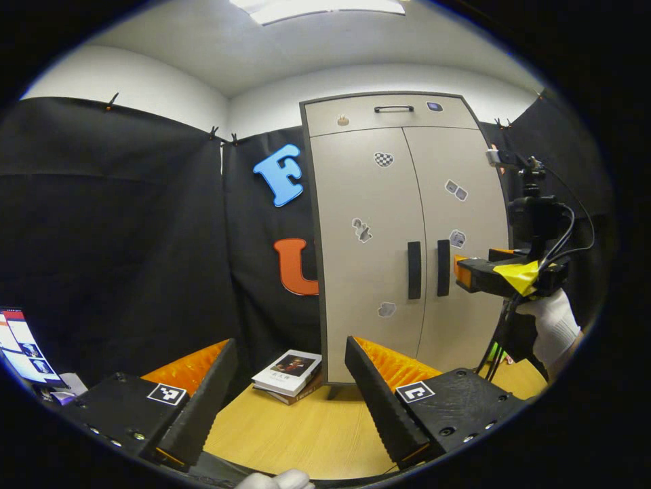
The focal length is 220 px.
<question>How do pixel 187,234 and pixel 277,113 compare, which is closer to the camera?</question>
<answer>Pixel 187,234</answer>
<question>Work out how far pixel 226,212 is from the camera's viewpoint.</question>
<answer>Approx. 101.2cm</answer>
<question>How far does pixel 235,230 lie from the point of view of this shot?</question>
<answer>Approx. 101.0cm</answer>
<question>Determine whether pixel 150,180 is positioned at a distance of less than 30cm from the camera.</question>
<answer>No</answer>
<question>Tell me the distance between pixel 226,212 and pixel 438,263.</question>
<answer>Approx. 97.5cm</answer>
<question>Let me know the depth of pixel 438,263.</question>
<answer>Approx. 47.0cm</answer>
